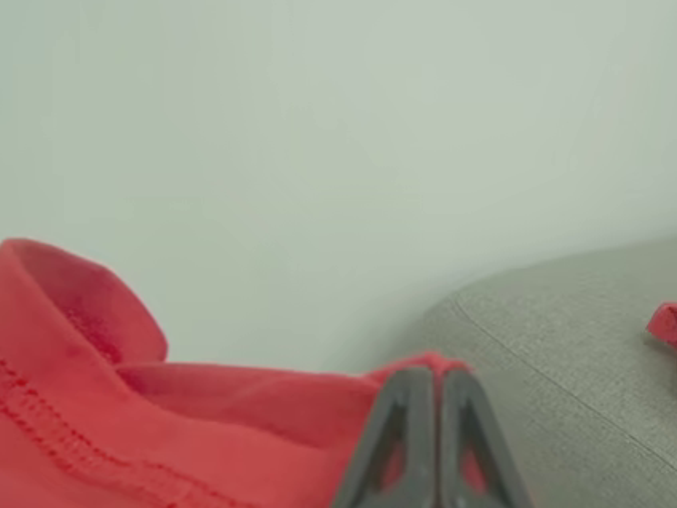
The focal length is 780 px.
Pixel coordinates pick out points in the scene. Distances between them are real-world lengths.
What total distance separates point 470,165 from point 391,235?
9.7cm

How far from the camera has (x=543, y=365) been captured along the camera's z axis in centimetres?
56.2

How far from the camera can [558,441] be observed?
1.708 feet

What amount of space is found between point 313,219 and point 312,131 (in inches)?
2.92

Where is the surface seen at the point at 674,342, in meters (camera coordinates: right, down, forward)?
(0.248, 0.064, 0.544)

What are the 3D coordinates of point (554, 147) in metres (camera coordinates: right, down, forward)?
(0.213, -0.103, 0.759)

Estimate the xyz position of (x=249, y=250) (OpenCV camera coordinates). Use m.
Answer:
(-0.068, -0.001, 0.633)

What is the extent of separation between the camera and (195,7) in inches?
20.88

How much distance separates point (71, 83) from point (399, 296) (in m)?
0.353

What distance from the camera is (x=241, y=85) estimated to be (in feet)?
1.868

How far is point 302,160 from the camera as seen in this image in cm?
62.1

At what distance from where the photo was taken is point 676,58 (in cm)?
79.1

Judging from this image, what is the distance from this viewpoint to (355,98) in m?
0.621

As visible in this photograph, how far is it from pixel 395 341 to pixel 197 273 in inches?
9.09

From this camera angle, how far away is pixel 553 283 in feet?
2.156

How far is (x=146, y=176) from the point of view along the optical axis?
563mm
